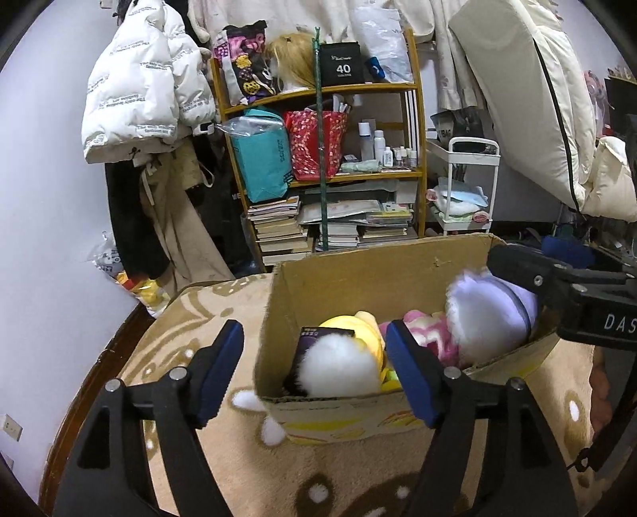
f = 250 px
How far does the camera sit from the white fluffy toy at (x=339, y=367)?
0.13 meters.
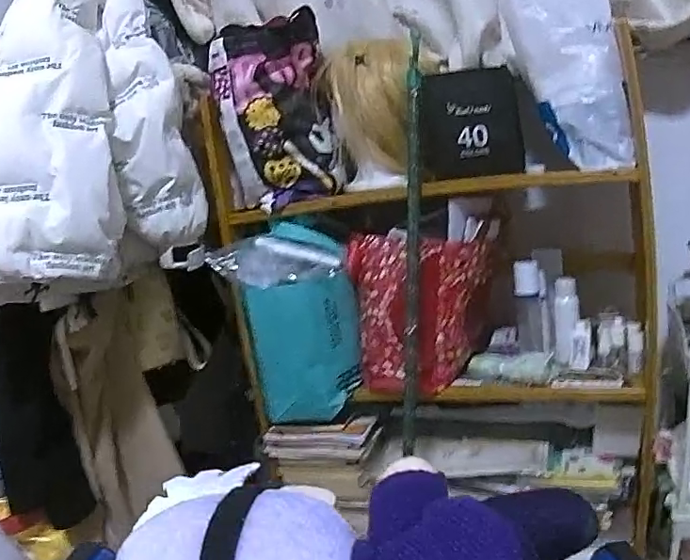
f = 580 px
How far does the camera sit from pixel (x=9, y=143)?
0.71 meters.
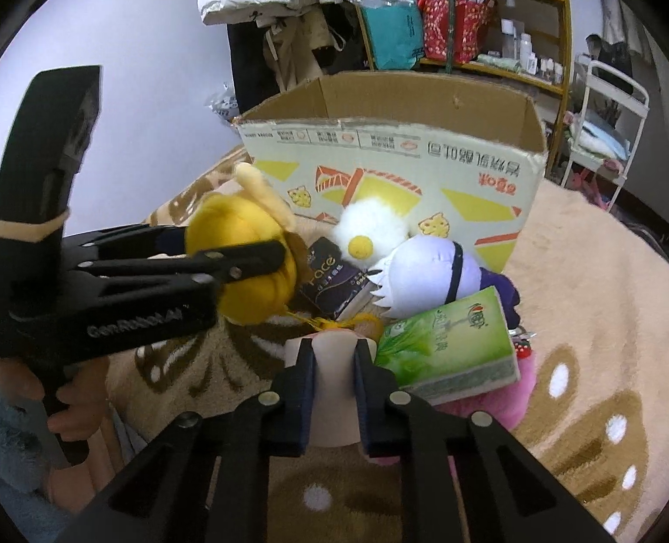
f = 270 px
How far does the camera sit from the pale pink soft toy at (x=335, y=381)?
0.10 meters.
